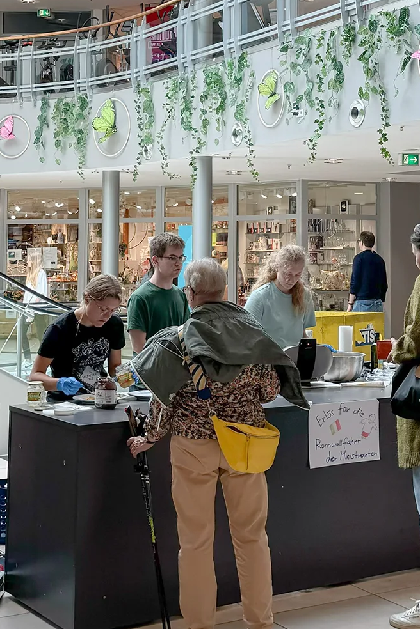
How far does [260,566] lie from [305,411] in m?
0.96

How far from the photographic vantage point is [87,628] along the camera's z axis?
447cm

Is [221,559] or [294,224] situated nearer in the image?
[221,559]

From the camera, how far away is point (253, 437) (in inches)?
166

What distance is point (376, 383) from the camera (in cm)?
570

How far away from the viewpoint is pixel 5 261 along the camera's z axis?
69.7 feet

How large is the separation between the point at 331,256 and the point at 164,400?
13.6 meters

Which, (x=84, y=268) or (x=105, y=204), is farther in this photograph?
(x=84, y=268)

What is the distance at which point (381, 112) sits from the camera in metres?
9.61

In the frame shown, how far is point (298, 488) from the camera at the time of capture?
5019mm

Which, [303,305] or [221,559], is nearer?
[221,559]

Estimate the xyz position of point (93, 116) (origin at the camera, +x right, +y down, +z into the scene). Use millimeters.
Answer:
(-1688, -2866, 14930)

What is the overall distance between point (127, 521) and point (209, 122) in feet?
27.9

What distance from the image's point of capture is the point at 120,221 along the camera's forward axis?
19.4m

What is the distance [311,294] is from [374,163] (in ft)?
25.4

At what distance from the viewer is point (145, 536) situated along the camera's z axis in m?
4.58

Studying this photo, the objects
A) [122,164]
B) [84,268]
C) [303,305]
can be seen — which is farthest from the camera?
[84,268]

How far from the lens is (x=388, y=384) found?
5.67m

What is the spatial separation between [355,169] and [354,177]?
141 centimetres

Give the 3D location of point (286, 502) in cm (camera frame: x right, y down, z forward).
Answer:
(37, 90, 499)

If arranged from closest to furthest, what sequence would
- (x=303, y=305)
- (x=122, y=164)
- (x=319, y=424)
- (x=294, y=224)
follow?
1. (x=319, y=424)
2. (x=303, y=305)
3. (x=122, y=164)
4. (x=294, y=224)

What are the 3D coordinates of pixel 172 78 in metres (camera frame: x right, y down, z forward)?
(-0.48, -3.01, 13.11)

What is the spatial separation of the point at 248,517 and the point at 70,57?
1213 cm
